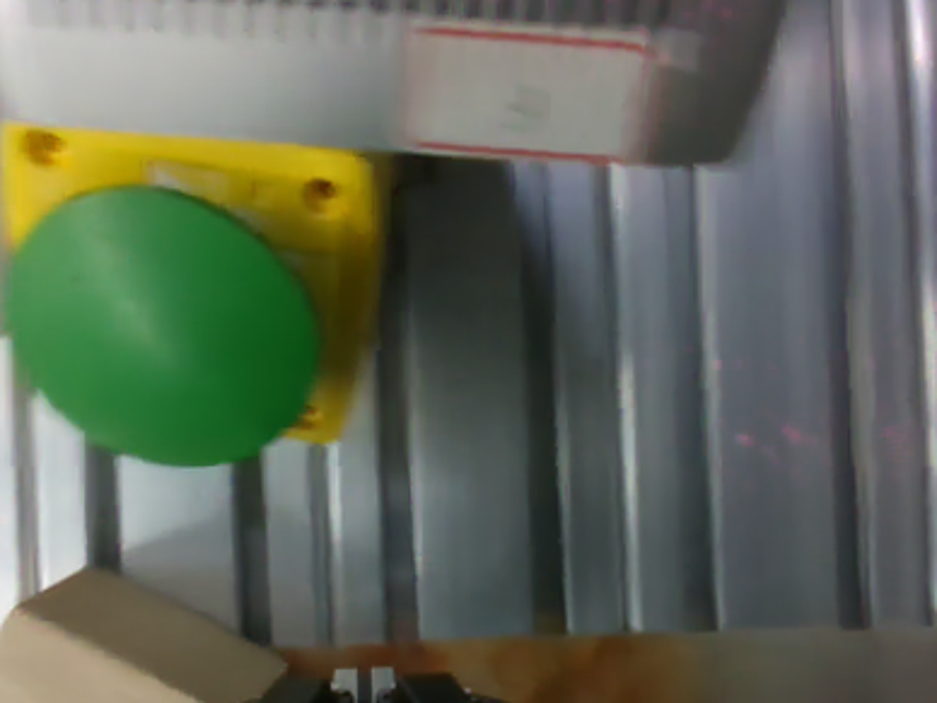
Input: Moving the green button at (158, 303) the least distance sideways to touch a side border, which border, left or right, would it touch? Format: JSON
Output: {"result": "left"}
Input: The green button at (158, 303) gets reached by a sideways scan starting at the image centre if the scan goes which way, left or right? Format: JSON
Output: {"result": "left"}
Input: Which side of centre, right or left, is the only one the wooden block at (109, 665) is present in? Format: JSON
Output: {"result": "left"}
